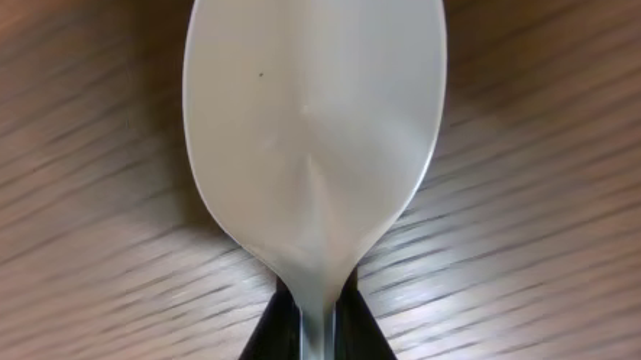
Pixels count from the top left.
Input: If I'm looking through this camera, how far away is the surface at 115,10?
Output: Roughly 7.1 centimeters
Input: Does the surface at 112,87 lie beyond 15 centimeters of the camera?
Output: No
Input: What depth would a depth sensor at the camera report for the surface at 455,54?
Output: Roughly 7.3 centimeters
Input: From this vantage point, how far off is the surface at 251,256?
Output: Roughly 9.3 centimeters
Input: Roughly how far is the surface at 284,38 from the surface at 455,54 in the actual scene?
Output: Roughly 2.7 centimeters
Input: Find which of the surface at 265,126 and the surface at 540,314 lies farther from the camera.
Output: The surface at 540,314
